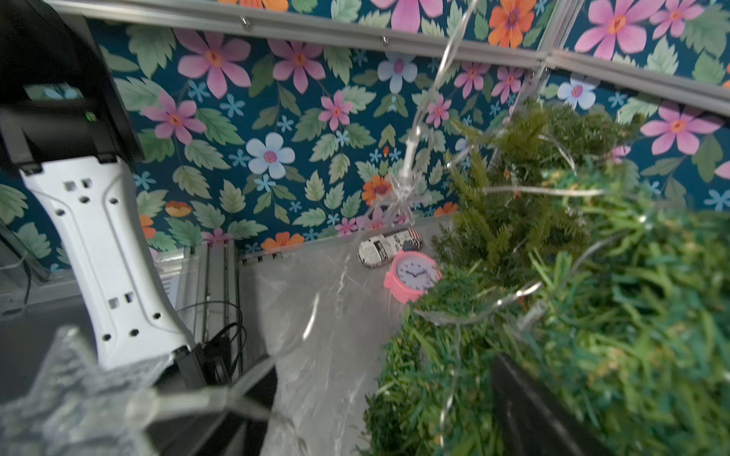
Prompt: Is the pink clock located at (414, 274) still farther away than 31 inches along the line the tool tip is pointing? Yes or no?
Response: No.

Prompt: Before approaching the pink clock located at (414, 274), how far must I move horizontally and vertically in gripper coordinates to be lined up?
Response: It's 7.6 centimetres right and 24.1 centimetres down.

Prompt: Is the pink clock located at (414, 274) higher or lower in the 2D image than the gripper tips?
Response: The pink clock located at (414, 274) is higher in the 2D image.

